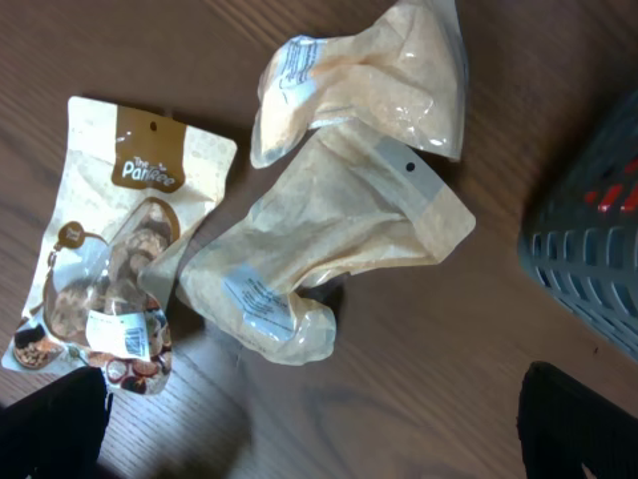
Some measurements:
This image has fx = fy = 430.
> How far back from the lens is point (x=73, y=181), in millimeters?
353 mm
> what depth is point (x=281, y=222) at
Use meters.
0.360 m
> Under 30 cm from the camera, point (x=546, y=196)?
no
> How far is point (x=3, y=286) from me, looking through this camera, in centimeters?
35.0 cm
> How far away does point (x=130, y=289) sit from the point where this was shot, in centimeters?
32.0 cm
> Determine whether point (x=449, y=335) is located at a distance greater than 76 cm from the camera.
no
